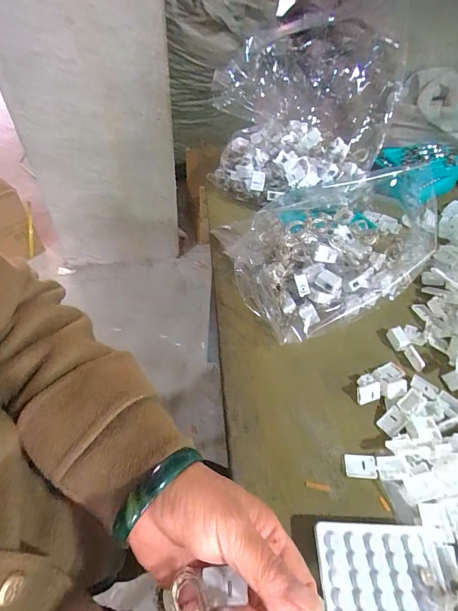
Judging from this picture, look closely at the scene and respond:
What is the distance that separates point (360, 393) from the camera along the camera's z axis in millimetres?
367

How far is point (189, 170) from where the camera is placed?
4.876ft

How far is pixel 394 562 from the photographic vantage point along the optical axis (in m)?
0.273

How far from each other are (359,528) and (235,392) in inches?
6.21

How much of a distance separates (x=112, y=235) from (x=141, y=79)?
1.806ft

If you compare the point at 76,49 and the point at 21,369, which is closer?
the point at 21,369

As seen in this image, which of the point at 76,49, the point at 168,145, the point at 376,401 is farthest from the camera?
the point at 168,145

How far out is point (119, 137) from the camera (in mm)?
970

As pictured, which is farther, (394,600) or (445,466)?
(445,466)

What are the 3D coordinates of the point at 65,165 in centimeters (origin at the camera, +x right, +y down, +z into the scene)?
(-49.5, -42.3, 104.1)

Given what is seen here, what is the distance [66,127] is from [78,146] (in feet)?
0.184

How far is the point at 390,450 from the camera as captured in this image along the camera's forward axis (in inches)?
12.97

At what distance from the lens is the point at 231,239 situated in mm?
482

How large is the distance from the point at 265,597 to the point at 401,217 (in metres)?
0.549

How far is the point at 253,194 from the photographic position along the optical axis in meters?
0.527

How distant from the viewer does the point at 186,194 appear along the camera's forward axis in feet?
4.713

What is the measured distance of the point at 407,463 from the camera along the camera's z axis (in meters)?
0.321

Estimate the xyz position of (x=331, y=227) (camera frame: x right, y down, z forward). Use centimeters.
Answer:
(12.5, -9.5, 42.3)

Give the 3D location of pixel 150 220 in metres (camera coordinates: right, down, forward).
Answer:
(-0.273, -0.297, 1.205)

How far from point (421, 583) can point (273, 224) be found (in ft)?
1.269

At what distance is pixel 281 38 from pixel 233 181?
0.622ft

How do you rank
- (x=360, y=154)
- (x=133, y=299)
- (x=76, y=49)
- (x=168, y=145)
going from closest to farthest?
1. (x=360, y=154)
2. (x=76, y=49)
3. (x=168, y=145)
4. (x=133, y=299)
